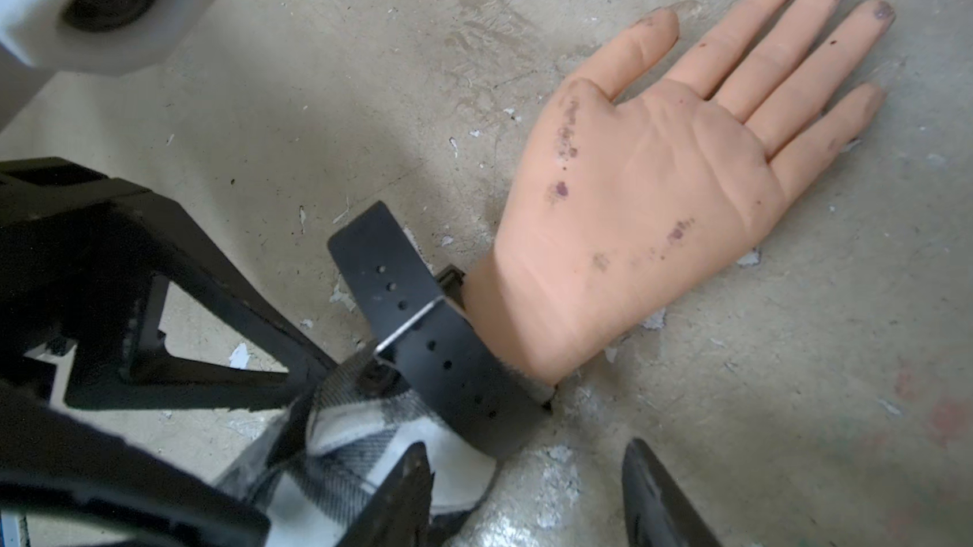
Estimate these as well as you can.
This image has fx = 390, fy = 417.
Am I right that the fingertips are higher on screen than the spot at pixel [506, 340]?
No.
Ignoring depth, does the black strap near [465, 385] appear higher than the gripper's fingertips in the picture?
Yes.
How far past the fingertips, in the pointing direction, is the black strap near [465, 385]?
0.013 m forward.
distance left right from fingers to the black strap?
0.016 m left.
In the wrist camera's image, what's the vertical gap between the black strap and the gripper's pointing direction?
It's 0.011 m up.
